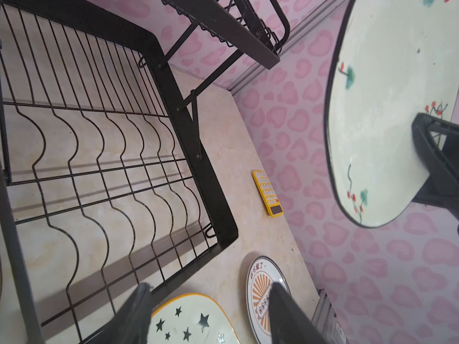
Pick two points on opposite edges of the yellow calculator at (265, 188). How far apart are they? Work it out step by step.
True span ≈ 14.4 cm
Endpoints: (258, 170), (277, 216)
Span in the image = √((277 - 258)² + (216 - 170)²) = 50 px
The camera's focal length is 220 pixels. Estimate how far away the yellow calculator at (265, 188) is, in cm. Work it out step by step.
Distance from the camera = focal length · true span / span in the image = 220 · 14.4 / 50 = 63.4 cm
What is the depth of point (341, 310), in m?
0.69
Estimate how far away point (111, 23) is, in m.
0.38
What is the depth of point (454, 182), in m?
0.20
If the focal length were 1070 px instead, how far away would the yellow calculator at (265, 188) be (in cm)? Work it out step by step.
Distance from the camera = focal length · true span / span in the image = 1070 · 14.4 / 50 = 308.2 cm
